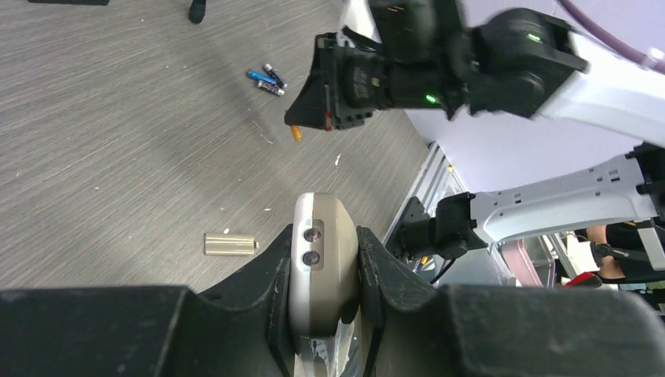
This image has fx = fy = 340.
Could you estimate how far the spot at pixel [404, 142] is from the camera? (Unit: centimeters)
71.7 cm

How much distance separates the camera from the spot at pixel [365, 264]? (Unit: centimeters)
9.8 cm

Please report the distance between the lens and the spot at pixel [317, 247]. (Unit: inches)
4.1 in

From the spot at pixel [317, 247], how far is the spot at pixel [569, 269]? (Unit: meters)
1.322 m

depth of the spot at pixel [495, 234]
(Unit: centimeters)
47.9 cm

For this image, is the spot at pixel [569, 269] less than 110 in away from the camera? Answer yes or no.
Yes

